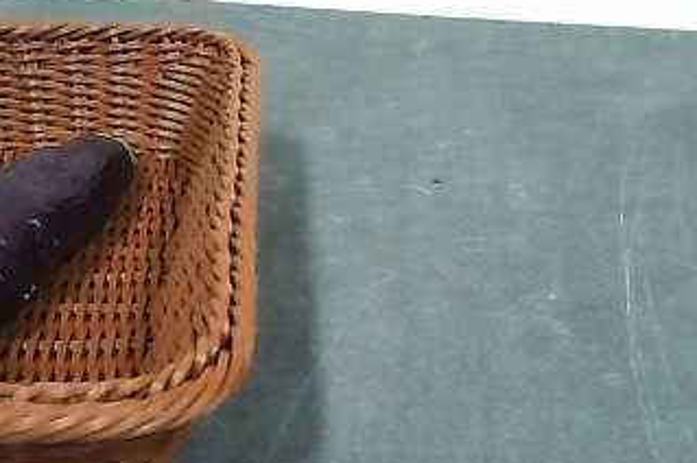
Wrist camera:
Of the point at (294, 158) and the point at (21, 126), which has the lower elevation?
point at (294, 158)
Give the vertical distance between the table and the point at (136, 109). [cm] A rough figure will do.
3
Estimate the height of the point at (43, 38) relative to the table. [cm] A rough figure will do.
6
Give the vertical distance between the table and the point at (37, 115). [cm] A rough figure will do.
3
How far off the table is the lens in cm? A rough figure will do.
21
